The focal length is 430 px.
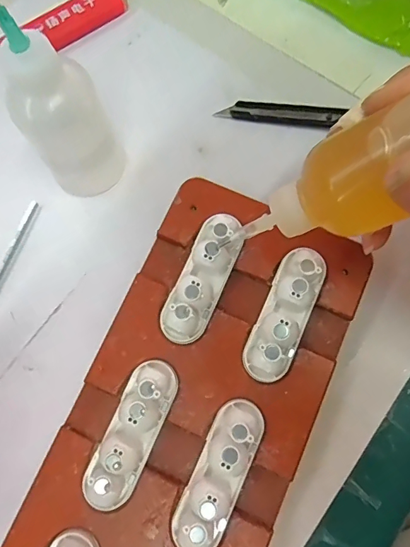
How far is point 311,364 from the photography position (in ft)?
0.63

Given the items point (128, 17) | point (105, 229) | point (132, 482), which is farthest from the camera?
point (128, 17)

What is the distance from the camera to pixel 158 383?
0.586 ft

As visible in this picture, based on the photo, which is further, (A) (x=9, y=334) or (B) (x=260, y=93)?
(B) (x=260, y=93)

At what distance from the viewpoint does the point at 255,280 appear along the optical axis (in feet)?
0.67

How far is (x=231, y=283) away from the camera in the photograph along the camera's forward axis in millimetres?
205

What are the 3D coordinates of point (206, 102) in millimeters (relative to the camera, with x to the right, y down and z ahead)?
(1, -96, 243)

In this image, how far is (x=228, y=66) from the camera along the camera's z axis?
0.817 feet

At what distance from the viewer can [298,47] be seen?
25.1 cm

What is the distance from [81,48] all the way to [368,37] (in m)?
0.17

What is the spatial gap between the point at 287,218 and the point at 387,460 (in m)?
0.12

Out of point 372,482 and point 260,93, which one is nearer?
point 372,482

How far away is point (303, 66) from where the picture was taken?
24.8 centimetres

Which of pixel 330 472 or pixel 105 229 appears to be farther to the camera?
pixel 105 229

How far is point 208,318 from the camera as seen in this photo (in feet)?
0.64

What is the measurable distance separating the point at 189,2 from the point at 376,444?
264 mm

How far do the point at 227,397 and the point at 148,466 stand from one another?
44 millimetres

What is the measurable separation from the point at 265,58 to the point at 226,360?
0.17 meters

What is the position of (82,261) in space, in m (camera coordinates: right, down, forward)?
(-0.064, -0.006, 0.226)

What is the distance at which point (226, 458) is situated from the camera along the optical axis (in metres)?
0.17

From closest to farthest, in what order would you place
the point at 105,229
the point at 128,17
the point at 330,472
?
the point at 330,472
the point at 105,229
the point at 128,17

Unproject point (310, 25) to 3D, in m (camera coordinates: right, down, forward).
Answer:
(0.062, -0.145, 0.254)
